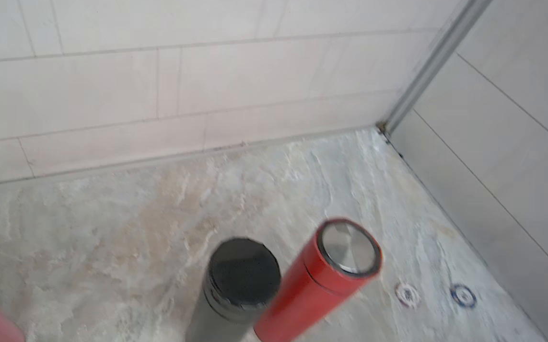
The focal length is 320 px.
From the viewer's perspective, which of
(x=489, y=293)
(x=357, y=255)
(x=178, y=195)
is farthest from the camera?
(x=489, y=293)

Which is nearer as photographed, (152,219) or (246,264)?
(246,264)

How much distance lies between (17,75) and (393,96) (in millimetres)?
714

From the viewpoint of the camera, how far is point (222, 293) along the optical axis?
0.250m

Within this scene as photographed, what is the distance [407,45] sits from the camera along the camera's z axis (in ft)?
2.294

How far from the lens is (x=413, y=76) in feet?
2.543

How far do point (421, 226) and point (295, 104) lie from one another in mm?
324

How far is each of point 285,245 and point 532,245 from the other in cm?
41.4

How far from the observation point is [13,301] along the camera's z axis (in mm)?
359

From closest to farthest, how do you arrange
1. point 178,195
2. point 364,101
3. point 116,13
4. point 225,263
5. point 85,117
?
point 225,263, point 116,13, point 85,117, point 178,195, point 364,101

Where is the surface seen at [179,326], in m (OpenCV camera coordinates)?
(-0.132, 0.207, 0.418)

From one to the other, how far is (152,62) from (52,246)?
30.8 cm

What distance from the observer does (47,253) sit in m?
0.416

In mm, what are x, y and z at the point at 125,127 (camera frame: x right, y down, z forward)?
(-260, -74, 534)

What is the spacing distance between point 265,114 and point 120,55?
0.297 metres

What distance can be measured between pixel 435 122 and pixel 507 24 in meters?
0.176

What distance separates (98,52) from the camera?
0.432 metres

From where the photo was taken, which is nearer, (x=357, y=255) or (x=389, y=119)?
(x=357, y=255)

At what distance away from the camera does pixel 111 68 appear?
45.7 cm

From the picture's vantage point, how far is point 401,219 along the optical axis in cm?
68.9

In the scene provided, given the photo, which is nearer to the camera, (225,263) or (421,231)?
(225,263)

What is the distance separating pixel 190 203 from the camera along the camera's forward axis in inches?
21.94

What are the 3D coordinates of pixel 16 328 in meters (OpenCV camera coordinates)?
(-0.320, 0.183, 0.321)
